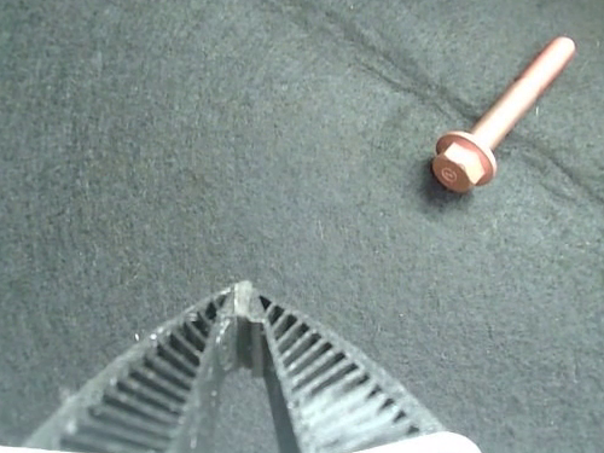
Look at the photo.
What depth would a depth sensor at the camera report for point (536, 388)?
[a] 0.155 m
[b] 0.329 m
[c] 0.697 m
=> [a] 0.155 m
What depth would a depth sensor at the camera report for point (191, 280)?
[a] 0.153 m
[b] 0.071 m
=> [a] 0.153 m
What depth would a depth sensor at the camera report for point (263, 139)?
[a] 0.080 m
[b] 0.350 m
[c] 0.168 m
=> [c] 0.168 m
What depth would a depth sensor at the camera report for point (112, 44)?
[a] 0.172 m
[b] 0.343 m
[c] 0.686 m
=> [a] 0.172 m
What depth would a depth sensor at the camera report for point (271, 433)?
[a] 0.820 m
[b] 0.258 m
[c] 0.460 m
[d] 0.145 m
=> [d] 0.145 m
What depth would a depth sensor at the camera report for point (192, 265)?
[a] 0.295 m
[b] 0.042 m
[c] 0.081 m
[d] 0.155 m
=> [d] 0.155 m
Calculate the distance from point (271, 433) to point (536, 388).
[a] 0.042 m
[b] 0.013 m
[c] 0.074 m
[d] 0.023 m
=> [c] 0.074 m
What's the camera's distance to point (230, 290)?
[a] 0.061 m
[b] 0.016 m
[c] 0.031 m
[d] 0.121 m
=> [d] 0.121 m
